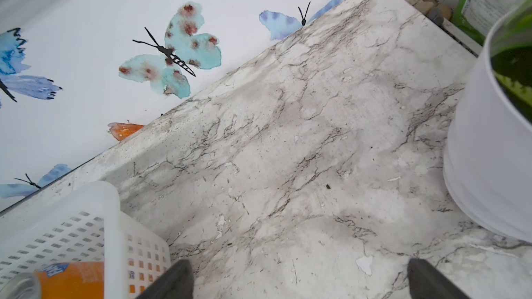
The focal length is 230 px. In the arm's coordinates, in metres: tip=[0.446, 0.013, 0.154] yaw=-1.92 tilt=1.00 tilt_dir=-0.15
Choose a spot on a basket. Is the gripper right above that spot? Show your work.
Basket: pixel (81, 229)
Spot straight below the gripper: (340, 279)
Gap right in the picture ≈ -0.243 m
Gap up in the picture ≈ 0.039 m
Picture right, in the arm's axes = (cos(yaw), sin(yaw)) = (cos(-1.92), sin(-1.92)) = (-0.342, -0.940)
Picture up, in the arm's axes = (-sin(yaw), cos(yaw)) = (0.940, -0.342)
Move = gap right · picture right + gap up · picture up = -0.243 · (-0.342, -0.940) + 0.039 · (0.940, -0.342) = (0.120, 0.215) m
New position = tip + move = (0.446, 0.013) + (0.120, 0.215) = (0.566, 0.228) m
Distance to move = √(0.120² + 0.215²) = 0.246 m
Lined up (within 0.02 m)? 0.246 ≥ 0.02, so no
